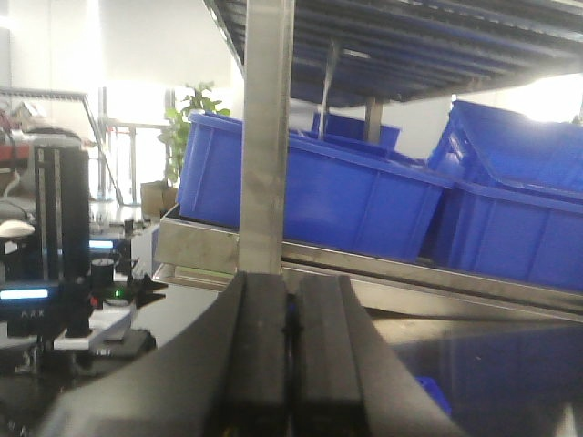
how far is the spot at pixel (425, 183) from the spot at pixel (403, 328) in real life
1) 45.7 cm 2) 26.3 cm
2) 26.3 cm
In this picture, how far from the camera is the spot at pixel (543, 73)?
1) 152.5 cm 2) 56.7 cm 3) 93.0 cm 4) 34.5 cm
3) 93.0 cm
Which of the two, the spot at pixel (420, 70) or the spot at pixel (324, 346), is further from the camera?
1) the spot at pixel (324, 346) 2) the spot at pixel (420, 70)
2) the spot at pixel (420, 70)
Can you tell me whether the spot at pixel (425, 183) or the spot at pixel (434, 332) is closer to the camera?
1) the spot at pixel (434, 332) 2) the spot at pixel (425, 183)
1) the spot at pixel (434, 332)
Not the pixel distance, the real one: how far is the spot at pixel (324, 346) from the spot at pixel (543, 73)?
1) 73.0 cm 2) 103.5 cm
2) 103.5 cm
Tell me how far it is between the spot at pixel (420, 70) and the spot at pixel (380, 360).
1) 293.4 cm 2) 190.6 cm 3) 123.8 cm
3) 123.8 cm
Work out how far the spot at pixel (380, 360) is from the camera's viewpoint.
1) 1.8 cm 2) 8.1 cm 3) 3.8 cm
2) 8.1 cm
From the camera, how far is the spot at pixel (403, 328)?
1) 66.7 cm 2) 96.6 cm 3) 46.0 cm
1) 66.7 cm
